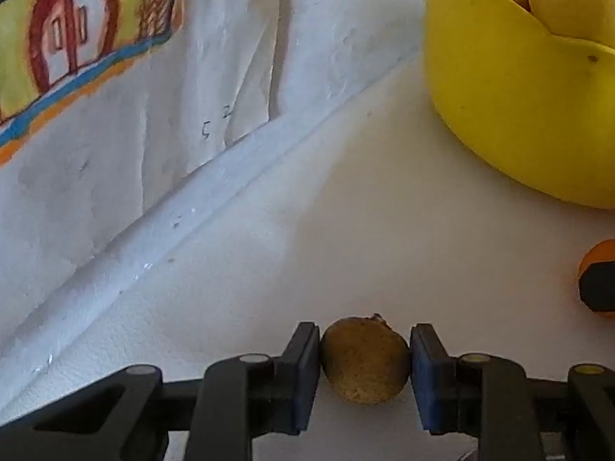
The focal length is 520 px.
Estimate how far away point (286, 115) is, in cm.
23.4
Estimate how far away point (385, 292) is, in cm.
19.2
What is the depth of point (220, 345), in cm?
16.4
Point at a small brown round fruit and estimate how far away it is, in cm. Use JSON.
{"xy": [365, 359], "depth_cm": 14.0}
